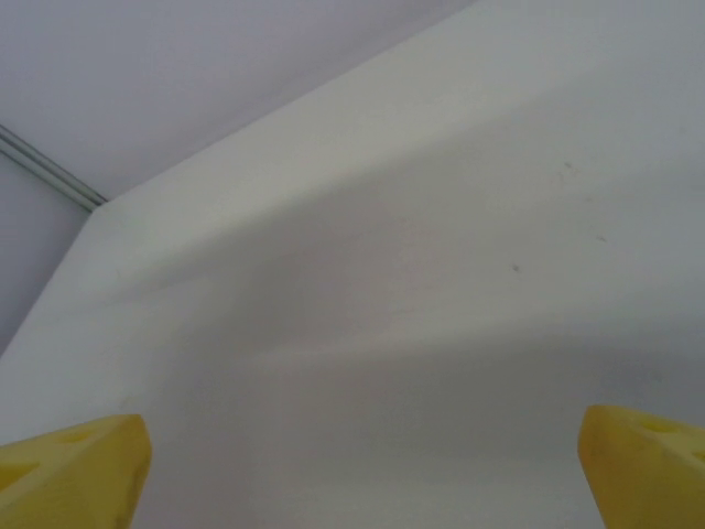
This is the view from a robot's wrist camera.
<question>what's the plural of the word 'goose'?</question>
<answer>the plural of 'goose' is 'geese'.</answer>
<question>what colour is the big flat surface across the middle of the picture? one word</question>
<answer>white</answer>
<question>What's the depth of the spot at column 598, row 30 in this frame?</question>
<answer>0.303 meters</answer>
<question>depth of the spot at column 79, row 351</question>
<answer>0.472 meters</answer>
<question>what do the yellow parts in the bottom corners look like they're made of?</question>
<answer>they look like they're made of plastic.</answer>
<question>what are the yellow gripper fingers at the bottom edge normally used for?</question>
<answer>they're used for grabbing and holding things.</answer>
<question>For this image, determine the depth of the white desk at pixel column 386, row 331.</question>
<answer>0.257 meters</answer>
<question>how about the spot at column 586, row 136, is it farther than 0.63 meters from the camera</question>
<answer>No</answer>
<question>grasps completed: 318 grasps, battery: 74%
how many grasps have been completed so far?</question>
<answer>318 grasps have been completed so far.</answer>
